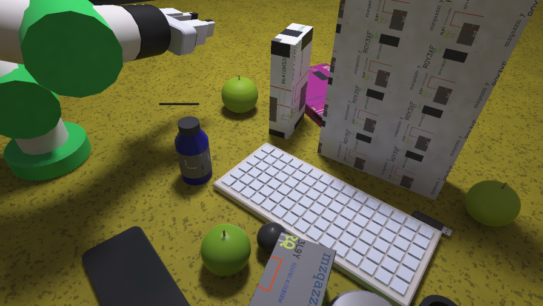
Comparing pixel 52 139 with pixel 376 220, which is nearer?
pixel 376 220

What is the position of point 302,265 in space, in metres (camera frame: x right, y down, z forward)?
(0.030, 0.111, 0.326)

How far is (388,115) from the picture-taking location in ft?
1.52

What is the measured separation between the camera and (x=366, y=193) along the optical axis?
48.8 centimetres

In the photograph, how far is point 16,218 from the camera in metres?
0.45

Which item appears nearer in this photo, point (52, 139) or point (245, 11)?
point (52, 139)

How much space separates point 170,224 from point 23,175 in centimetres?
24.9

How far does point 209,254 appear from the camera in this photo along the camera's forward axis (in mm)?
369

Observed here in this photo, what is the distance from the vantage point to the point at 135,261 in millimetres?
400

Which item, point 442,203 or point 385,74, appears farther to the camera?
point 442,203

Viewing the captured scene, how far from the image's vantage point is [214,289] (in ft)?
1.26

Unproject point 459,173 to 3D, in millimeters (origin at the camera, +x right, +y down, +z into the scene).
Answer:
(312, 34, 546)

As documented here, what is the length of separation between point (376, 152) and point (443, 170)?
0.10 meters

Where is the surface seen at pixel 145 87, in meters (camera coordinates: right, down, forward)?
(-0.279, -0.145, 0.731)

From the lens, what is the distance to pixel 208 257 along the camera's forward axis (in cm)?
37.0

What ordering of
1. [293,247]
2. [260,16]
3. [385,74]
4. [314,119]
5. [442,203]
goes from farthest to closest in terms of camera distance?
1. [260,16]
2. [314,119]
3. [442,203]
4. [385,74]
5. [293,247]

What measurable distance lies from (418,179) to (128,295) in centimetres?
41.8

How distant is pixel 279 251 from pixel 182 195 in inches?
8.41

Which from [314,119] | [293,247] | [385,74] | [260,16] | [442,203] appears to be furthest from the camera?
[260,16]

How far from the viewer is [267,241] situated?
398mm

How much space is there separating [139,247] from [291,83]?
0.32 m

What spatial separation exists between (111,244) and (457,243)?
17.81 inches

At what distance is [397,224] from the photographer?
0.44 metres
